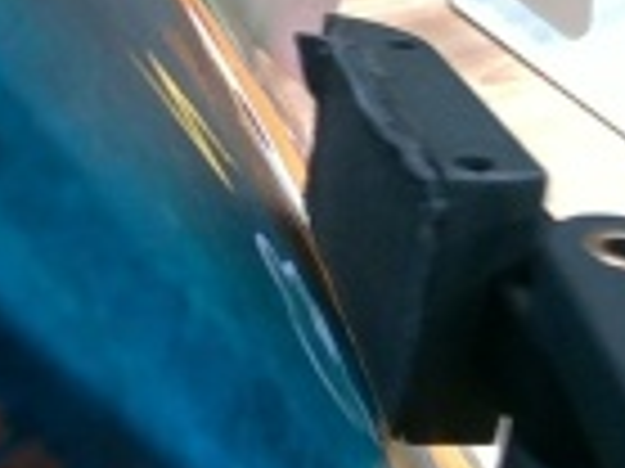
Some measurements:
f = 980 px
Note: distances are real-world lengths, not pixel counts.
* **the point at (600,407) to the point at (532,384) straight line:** 0.013 m.
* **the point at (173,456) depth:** 0.056 m.
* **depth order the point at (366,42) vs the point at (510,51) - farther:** The point at (510,51).
